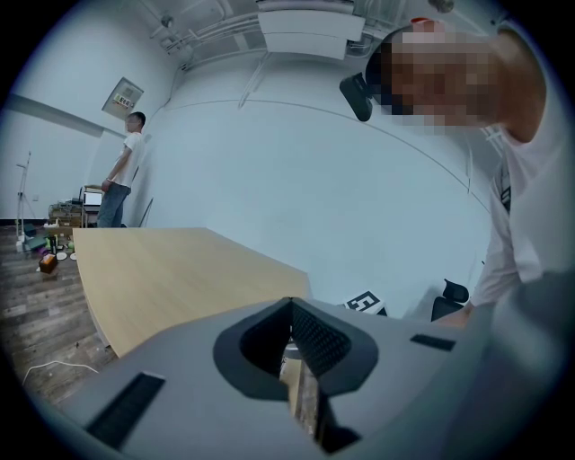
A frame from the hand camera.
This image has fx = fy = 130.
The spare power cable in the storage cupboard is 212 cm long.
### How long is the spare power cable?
The spare power cable is 212 cm long.

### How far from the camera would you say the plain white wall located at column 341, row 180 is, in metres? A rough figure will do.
around 0.97 meters

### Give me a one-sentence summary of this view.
A fisheye view over a dark gripper shows a light wood tabletop in a pale-walled room, with one person close on the right and another standing farther back on the left.

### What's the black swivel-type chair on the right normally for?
It's for sitting on, usually at a desk or table.

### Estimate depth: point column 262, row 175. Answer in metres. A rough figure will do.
around 1.06 meters

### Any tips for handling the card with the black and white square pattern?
Hold it by the edges and keep it flat so the pattern stays clean and readable.

